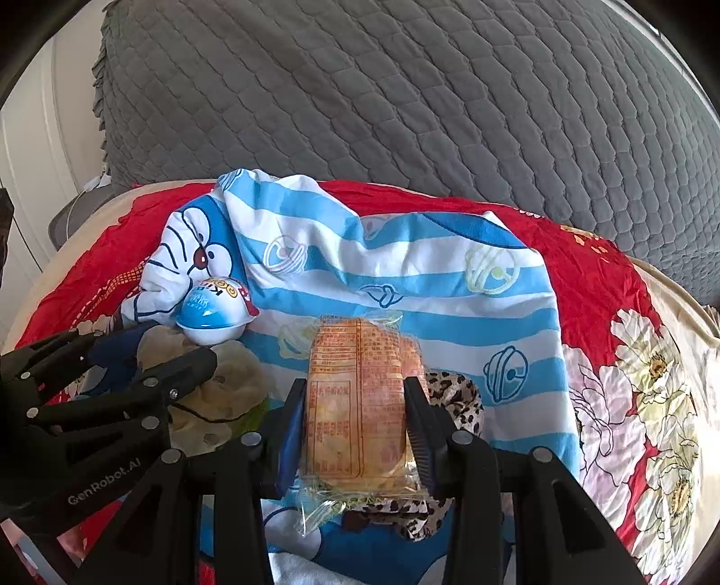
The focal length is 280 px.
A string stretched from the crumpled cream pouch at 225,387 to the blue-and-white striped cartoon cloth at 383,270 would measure 5 inches.
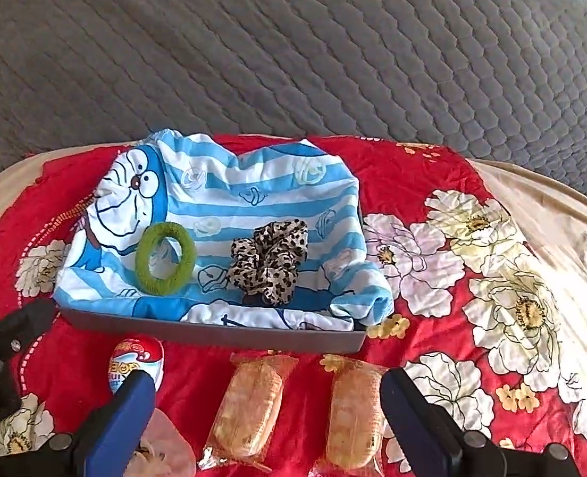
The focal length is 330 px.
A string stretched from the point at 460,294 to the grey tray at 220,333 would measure 10 inches.
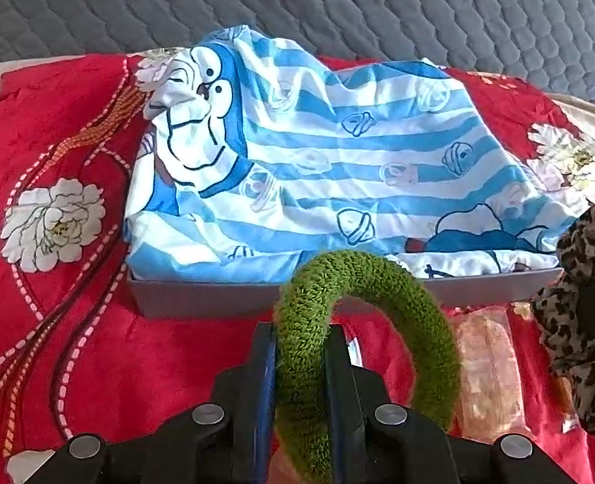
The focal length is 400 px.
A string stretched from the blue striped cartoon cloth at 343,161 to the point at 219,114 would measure 5 inches.
